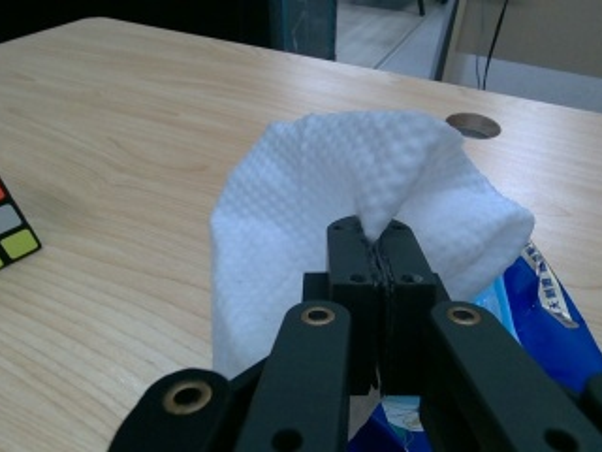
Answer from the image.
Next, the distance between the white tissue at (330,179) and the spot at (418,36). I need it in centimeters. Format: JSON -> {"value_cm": 279.3}
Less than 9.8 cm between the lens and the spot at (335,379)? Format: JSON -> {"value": true}
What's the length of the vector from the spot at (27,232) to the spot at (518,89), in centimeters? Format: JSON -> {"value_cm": 160.3}
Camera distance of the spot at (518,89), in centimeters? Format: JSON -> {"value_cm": 143.2}
